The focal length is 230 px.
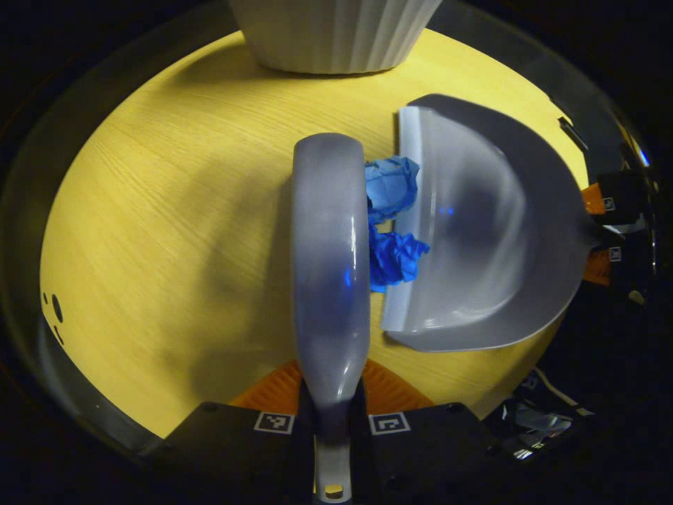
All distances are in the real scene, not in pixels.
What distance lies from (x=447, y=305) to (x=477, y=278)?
0.121 feet

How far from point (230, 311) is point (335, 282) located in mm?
103

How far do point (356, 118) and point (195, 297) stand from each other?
0.686 ft

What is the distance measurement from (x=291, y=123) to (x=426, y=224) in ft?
0.455

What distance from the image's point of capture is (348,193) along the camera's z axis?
0.106 metres

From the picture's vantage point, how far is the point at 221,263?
0.152m

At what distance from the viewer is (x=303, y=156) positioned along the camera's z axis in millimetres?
109

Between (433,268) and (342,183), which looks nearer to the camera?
(342,183)

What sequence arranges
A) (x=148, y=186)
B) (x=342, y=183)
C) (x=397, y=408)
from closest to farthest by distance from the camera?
(x=397, y=408) → (x=342, y=183) → (x=148, y=186)

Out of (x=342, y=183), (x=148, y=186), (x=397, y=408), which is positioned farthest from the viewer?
(x=148, y=186)

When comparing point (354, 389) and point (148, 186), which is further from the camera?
point (148, 186)

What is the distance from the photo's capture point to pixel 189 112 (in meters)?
0.146

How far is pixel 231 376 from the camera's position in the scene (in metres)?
0.151

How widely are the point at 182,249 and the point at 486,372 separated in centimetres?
31.8

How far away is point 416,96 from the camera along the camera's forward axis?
0.155 m

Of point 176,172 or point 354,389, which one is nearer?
point 354,389

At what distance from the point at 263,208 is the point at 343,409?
154mm

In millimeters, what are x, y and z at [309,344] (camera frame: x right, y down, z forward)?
(-12, 48, 95)

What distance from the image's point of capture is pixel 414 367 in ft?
0.524

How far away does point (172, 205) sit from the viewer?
0.481 feet

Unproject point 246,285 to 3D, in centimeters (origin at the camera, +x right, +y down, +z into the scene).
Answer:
(-6.6, 2.7, 15.2)

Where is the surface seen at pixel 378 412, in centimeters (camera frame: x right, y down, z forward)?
(1.9, 7.7, 7.1)

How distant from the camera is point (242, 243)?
0.153 metres
